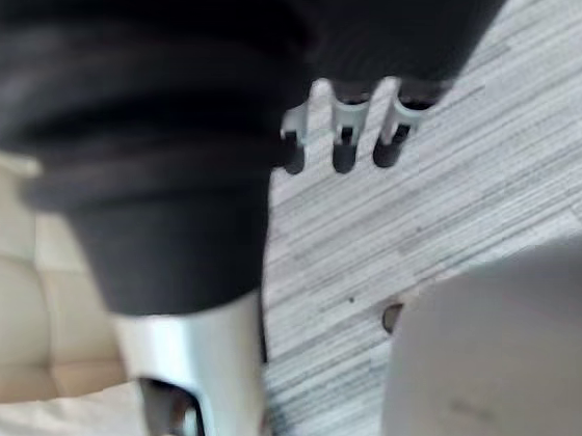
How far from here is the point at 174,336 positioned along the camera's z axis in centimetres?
5.7

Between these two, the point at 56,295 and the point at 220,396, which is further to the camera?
the point at 56,295

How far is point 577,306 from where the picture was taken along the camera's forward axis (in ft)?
0.200

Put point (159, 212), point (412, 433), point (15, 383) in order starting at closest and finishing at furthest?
point (159, 212) → point (412, 433) → point (15, 383)

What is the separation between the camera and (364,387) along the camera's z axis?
1.792 feet

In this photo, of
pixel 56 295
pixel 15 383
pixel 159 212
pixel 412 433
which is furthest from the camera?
pixel 56 295

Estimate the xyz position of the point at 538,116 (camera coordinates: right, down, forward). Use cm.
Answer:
(50.3, -20.5, 64.2)

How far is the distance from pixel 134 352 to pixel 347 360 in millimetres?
572

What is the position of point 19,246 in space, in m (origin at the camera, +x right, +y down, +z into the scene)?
(-0.513, 0.055, 0.590)

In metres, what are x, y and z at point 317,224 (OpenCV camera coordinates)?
(0.059, 0.016, 0.695)

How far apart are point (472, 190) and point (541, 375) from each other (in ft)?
2.126

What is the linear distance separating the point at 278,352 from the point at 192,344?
61.1 cm

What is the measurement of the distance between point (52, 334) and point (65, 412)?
0.209 m

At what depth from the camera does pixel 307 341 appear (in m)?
0.606

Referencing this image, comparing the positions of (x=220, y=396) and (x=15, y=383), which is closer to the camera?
(x=220, y=396)

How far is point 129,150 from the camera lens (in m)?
0.048

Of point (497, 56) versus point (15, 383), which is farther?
point (497, 56)

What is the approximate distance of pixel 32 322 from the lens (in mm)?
528

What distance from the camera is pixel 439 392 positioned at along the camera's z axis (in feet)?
0.233

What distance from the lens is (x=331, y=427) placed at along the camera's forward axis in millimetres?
537

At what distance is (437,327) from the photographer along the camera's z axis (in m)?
0.073

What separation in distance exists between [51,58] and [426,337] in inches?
3.62

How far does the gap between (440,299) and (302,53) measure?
64mm
